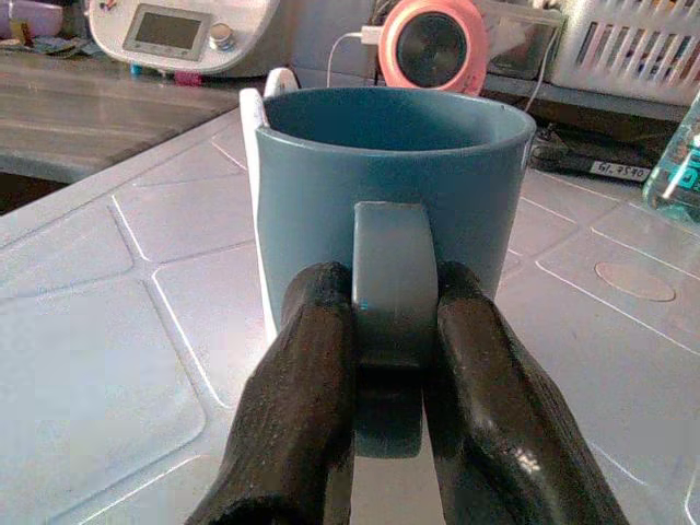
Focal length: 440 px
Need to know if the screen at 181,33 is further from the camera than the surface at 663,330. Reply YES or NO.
YES.

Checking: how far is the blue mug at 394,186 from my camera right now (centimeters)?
The depth is 9.0 centimeters.

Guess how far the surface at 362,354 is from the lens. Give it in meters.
Estimated at 0.075 meters.

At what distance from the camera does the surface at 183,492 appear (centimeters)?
About 12.3 centimeters from the camera.

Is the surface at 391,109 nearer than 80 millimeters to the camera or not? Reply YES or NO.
NO.

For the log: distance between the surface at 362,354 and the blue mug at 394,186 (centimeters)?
The distance is about 3.5 centimeters.

